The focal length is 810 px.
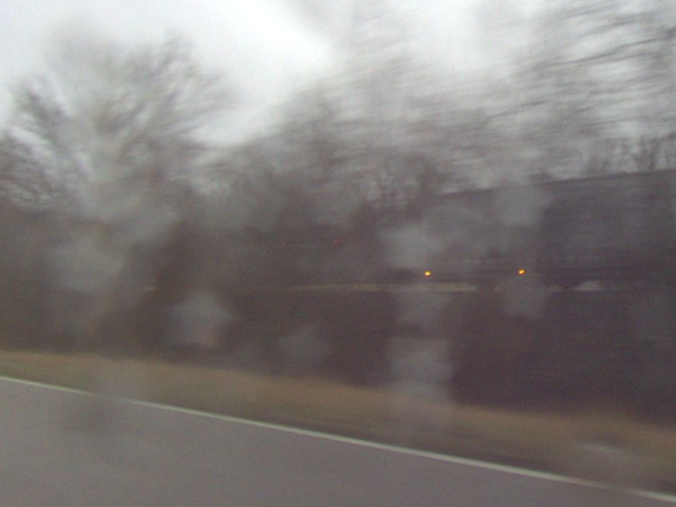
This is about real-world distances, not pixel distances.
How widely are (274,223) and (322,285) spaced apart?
1.96 m

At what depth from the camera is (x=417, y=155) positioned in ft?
50.9

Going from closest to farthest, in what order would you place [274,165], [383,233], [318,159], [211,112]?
[318,159], [383,233], [274,165], [211,112]

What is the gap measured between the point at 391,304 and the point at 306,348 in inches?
73.8

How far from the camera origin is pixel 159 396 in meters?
11.8

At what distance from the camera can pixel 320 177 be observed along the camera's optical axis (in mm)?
15972

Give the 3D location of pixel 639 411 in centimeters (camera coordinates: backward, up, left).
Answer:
(-1102, -221, -431)

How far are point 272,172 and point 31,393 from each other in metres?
6.01

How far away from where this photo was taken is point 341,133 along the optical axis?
51.1 feet

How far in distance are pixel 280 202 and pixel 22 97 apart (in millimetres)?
25673

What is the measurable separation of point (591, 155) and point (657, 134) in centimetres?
439

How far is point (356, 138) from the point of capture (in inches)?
589

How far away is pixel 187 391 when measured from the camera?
12.0m

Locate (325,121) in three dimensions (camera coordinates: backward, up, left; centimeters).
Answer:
(-1468, 227, 17)

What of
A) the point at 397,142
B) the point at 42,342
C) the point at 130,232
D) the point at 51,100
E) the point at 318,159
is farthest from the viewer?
the point at 51,100

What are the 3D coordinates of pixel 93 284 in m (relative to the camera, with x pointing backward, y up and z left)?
(-24.90, -0.90, 6.94)

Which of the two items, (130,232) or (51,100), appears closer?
(130,232)

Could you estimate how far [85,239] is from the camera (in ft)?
81.8

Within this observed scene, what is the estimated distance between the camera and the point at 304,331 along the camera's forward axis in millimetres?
14777

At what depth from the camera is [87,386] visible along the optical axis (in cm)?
1379

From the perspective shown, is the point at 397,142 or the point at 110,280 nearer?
the point at 397,142

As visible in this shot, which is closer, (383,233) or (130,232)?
(383,233)

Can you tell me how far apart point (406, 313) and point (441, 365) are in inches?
79.0
